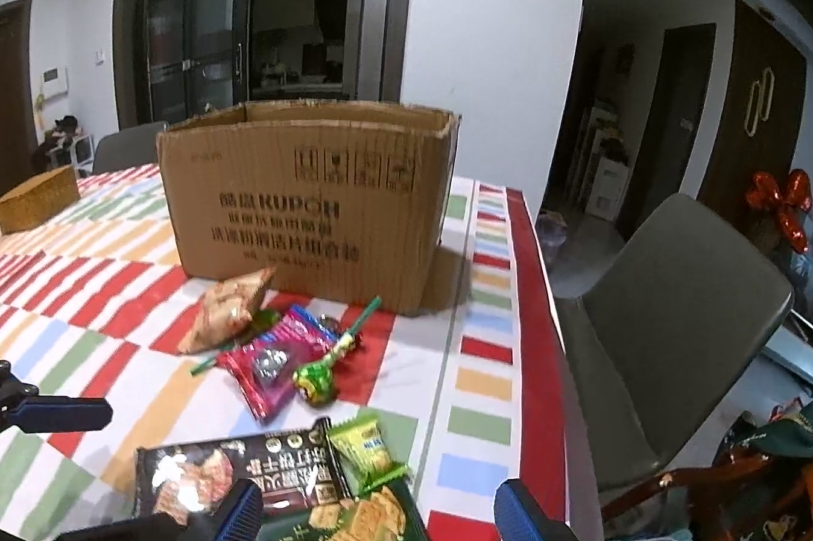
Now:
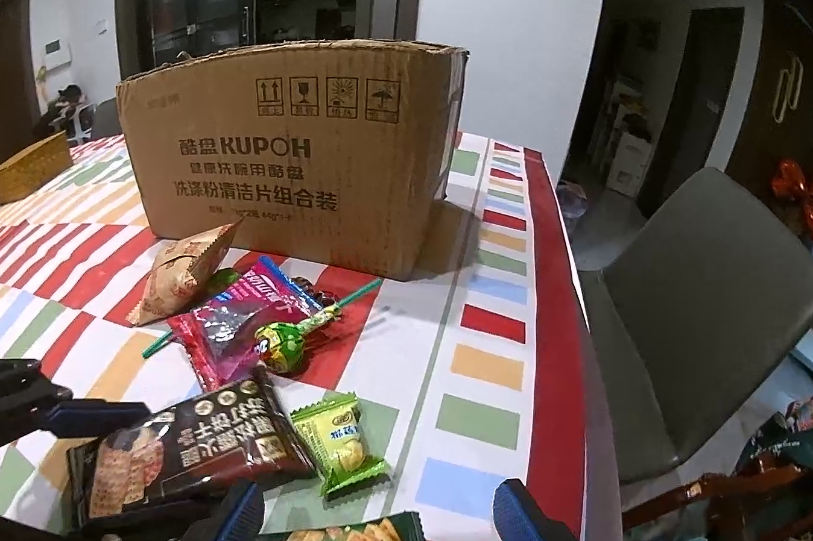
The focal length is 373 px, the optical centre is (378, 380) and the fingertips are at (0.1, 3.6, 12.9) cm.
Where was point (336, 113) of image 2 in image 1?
[361, 182]
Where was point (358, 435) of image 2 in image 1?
[384, 445]
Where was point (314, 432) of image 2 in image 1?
[349, 445]
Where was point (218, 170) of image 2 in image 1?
[255, 221]
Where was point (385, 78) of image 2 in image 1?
[403, 156]
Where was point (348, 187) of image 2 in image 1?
[370, 243]
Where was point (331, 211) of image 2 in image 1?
[354, 262]
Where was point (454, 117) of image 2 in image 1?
[450, 175]
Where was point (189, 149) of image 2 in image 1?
[229, 201]
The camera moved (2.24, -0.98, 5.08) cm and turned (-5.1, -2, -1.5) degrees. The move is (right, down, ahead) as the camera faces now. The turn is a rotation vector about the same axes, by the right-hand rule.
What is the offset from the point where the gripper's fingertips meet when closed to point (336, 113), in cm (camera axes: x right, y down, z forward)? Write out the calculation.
In image 1: (361, 182)
Lens distortion: too large to triangulate
Estimated depth ~ 15.5 cm
Right of the camera ~ -2.2 cm
Down from the camera ~ -13.8 cm
From the fingertips = (right, down, depth) - fingertips = (-2.2, -13.8, 15.5) - (0.1, 3.6, 12.9) = (-2.3, -17.4, 2.6) cm
Would the fingertips close on that exact spot? no
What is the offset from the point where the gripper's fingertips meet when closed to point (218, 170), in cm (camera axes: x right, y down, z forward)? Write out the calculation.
In image 1: (255, 221)
Lens distortion: too large to triangulate
Estimated depth ~ 20.1 cm
Right of the camera ~ -10.6 cm
Down from the camera ~ -13.9 cm
From the fingertips = (right, down, depth) - fingertips = (-10.6, -13.9, 20.1) - (0.1, 3.6, 12.9) = (-10.7, -17.5, 7.2) cm
Would the fingertips close on that exact spot? no
